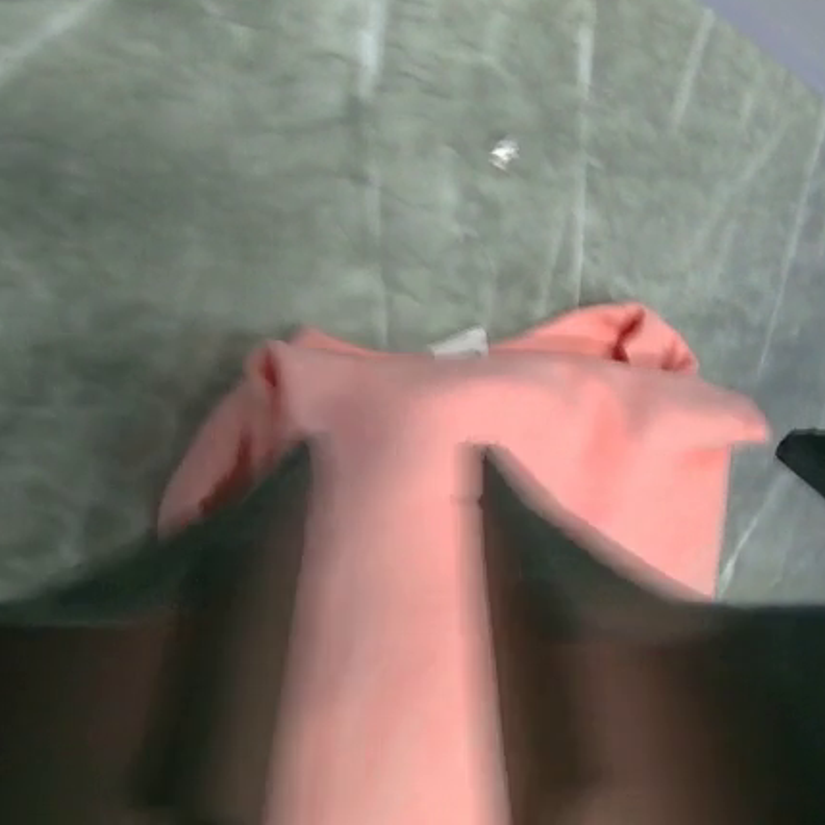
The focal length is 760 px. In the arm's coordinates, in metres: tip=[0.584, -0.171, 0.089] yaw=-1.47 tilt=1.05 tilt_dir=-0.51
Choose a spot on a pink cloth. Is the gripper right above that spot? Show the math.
Pink cloth: pixel (595, 400)
Where the gripper would land: (289, 433)
Error right in the picture ≈ 0.114 m
Error up in the picture ≈ -0.002 m
Picture right, in the arm's axes = (cos(yaw), sin(yaw)) = (cos(-1.47), sin(-1.47)) = (0.101, -0.995)
Picture up, in the arm's axes = (-sin(yaw), cos(yaw)) = (0.995, 0.101)
Move = error right × picture right + error up × picture up = 0.114 × (0.101, -0.995) + (-0.002) × (0.995, 0.101) = (0.010, -0.114) m
Target = tip + move = (0.584, -0.171) + (0.010, -0.114) = (0.594, -0.285) m
Distance to move = √(0.010² + (-0.114)²) = 0.114 m
Lined up (within 0.02 m)? 0.114 ≥ 0.02, so no
